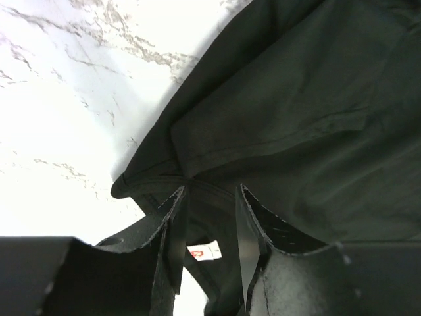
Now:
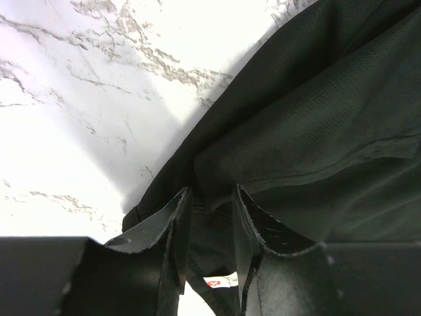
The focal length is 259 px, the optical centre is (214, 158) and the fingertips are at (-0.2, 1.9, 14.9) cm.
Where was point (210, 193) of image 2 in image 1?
[187, 161]
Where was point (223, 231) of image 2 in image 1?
[200, 198]
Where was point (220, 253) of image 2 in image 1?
[201, 223]
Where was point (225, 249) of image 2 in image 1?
[205, 219]
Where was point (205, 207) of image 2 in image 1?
[184, 176]
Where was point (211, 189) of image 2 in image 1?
[188, 158]
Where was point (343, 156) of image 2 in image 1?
[298, 125]
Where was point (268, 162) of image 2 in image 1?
[234, 131]
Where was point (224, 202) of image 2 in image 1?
[201, 171]
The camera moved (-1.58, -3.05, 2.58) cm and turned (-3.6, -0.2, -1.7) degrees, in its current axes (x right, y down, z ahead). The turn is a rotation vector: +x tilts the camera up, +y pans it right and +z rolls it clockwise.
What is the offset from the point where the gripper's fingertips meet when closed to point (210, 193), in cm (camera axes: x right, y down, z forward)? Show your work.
Match in image 1: (187, 161)
Lens distortion: small
Without the rotation = (187, 161) rotated by (3.6, 0.2, 1.7) degrees = (188, 144)
Disparity in y = 144 − 193 = -49 px
Pixels from centre = 144 − 158 = -14 px
Depth = (focal length × move down − pixels from centre × move ahead) / disparity = (259 × (-3.05) − (-14) × 2.58) / (-49) = (-789.95 − (-36.12)) / (-49) = -753.83 / (-49) = 15.4 cm
Right of the camera = (x − centre x) × depth / focal length = (210 − 214) × 15.4 / 259 = -0.2 cm
Down from the camera = (y − centre y) × depth / focal length = (193 − 158) × 15.4 / 259 = 2.1 cm
Offset = (right, down, depth) − fingertips = (-0.2, 2.1, 15.4) − (-0.2, 1.9, 14.9) = (0.0, 0.2, 0.5) cm
If I closed now, would that point be between the fingertips? yes
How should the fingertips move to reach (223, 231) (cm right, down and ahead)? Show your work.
Match in image 1: (200, 198)
Lens distortion: small
Without the rotation = (200, 198) rotated by (3.6, 0.2, 1.7) degrees = (200, 181)
Disparity in y = 181 − 231 = -50 px
Pixels from centre = 181 − 158 = 23 px
Depth = (focal length × move down − pixels from centre × move ahead) / disparity = (259 × (-3.05) − 23 × 2.58) / (-50) = (-789.95 − 59.34) / (-50) = -849.29 / (-50) = 17.0 cm
Right of the camera = (x − centre x) × depth / focal length = (223 − 214) × 17.0 / 259 = 0.6 cm
Down from the camera = (y − centre y) × depth / focal length = (231 − 158) × 17.0 / 259 = 4.8 cm
Offset = (right, down, depth) − fingertips = (0.6, 4.8, 17.0) − (-0.2, 1.9, 14.9) = (0.8, 2.9, 2.1) cm
If I closed now, would that point be between the fingertips? no
